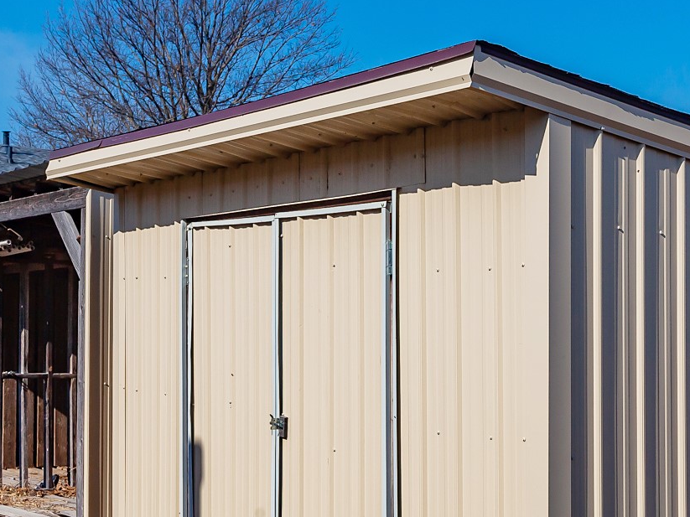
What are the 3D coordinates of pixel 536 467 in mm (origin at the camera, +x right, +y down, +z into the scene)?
(676, 738, 4113)

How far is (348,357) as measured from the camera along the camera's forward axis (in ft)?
16.7

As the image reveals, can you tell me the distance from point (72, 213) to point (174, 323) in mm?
2410

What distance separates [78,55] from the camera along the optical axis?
23.9m

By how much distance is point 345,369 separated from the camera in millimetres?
5089

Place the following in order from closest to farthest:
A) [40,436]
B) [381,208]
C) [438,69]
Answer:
[438,69] → [381,208] → [40,436]

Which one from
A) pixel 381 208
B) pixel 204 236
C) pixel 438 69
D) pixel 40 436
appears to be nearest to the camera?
pixel 438 69

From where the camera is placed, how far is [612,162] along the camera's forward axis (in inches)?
174

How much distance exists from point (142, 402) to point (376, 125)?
99.8 inches

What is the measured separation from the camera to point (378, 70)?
4370 mm

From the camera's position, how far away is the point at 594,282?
4310 millimetres

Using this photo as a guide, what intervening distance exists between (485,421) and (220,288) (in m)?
1.94

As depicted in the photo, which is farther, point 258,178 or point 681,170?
point 258,178

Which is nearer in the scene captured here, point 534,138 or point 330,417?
point 534,138

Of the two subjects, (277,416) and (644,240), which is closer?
(644,240)

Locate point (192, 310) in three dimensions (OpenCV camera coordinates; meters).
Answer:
(-0.79, 0.27, 6.06)

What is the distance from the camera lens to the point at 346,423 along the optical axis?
5064mm

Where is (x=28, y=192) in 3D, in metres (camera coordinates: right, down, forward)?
(-2.36, -0.49, 8.79)

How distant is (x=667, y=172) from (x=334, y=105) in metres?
1.34

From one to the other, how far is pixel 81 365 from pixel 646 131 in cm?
475

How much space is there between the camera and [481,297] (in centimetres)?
444

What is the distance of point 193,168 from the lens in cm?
607

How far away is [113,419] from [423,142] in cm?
296
